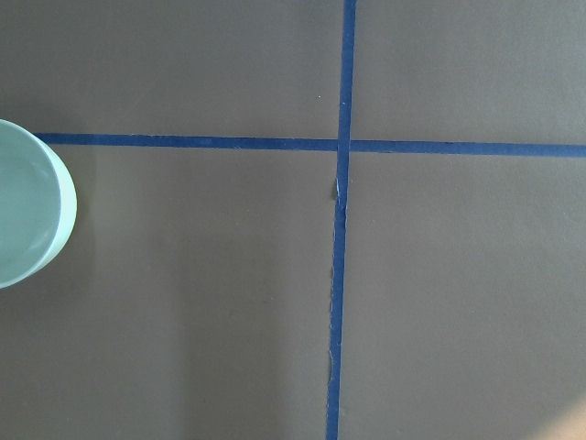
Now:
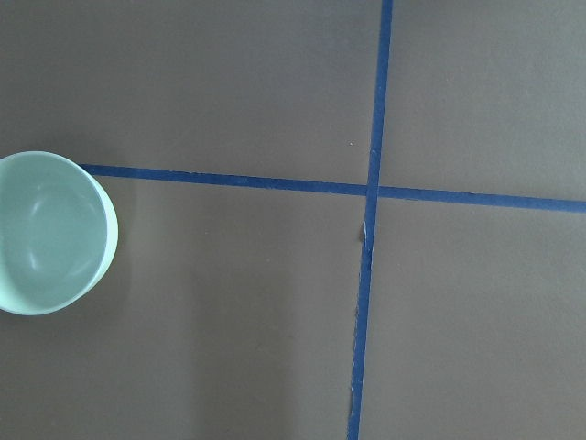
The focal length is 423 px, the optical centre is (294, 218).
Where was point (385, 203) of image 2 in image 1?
[358, 158]
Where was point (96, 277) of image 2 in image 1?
[52, 249]
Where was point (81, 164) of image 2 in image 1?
[36, 133]
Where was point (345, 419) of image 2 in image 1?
[325, 384]
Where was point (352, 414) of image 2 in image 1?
[331, 379]
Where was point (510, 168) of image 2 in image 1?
[488, 113]
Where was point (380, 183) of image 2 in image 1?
[351, 137]
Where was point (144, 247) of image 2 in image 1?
[107, 217]
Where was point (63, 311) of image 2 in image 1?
[28, 287]
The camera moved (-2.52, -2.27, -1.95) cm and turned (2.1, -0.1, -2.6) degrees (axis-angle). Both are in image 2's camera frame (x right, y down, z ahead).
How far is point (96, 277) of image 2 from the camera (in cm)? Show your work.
In image 1: (52, 249)
Lens distortion: small
Without the rotation = (52, 249) rotated by (-2.1, 0.1, 2.6) degrees = (51, 254)
Disparity in x = 51 - 96 = -45 px
Pixels from centre = 51 - 294 = -243 px
Depth = (focal length * move right - pixels from centre * move ahead) / disparity = (423 * (-2.52) - (-243) * (-1.95)) / (-45) = (-1065.96 - 473.85) / (-45) = -1539.81 / (-45) = 34.2 cm
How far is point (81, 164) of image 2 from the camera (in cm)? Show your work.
In image 1: (36, 133)
Lens distortion: small
Without the rotation = (36, 133) rotated by (-2.1, 0.1, 2.6) degrees = (43, 138)
Disparity in x = 43 - 81 = -38 px
Pixels from centre = 43 - 294 = -251 px
Depth = (focal length * move right - pixels from centre * move ahead) / disparity = (423 * (-2.52) - (-251) * (-1.95)) / (-38) = (-1065.96 - 489.45) / (-38) = -1555.41 / (-38) = 40.9 cm
